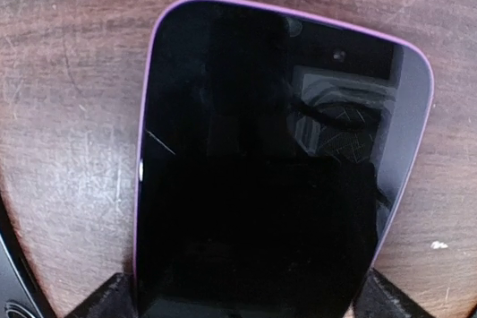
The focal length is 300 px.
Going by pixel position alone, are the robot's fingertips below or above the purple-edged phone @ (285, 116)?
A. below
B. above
A

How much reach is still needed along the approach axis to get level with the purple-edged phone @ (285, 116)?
8 mm

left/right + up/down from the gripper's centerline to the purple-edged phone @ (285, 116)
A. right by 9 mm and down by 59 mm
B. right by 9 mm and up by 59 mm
B

